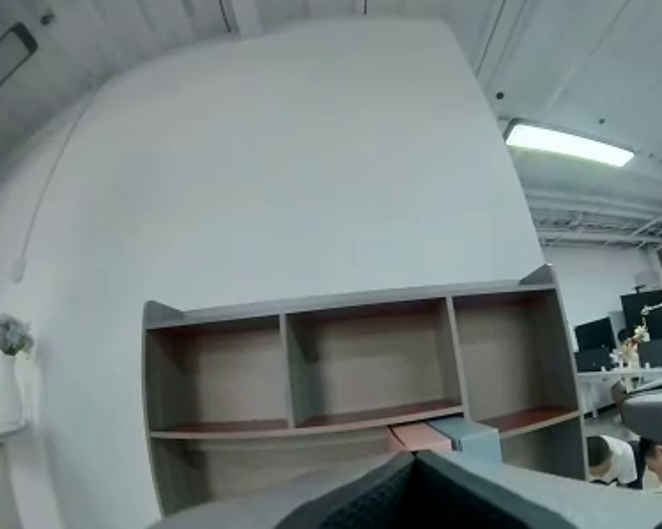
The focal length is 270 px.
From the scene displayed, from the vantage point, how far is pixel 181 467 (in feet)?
1.552

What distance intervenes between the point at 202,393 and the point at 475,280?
2.280ft

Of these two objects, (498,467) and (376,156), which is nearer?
(498,467)

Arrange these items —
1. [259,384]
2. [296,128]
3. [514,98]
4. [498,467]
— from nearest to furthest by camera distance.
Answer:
[498,467]
[259,384]
[296,128]
[514,98]

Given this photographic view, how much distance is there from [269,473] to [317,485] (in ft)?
1.860

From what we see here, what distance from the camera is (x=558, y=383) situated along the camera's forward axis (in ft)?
1.267

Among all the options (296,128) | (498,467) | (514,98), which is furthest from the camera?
(514,98)

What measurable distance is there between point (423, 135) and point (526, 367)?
72.8 centimetres

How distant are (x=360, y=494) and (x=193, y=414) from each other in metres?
0.650

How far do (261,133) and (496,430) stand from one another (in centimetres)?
96.9

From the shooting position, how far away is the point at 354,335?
567mm

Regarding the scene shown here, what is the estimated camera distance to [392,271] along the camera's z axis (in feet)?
2.010

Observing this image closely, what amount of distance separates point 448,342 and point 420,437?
199 mm

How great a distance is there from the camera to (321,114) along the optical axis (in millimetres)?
859

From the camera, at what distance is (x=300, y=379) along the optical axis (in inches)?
19.42

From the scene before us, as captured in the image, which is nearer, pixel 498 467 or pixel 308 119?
pixel 498 467

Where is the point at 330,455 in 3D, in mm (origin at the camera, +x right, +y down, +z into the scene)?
(-22, 389, 473)

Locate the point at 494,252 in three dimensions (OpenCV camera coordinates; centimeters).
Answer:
(40.6, -4.6, 59.6)

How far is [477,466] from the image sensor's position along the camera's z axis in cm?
7.0

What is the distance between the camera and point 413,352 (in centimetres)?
53.2

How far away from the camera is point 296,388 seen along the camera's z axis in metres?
0.464

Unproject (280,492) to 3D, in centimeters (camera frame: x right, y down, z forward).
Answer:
(-2.1, 7.0, 6.8)
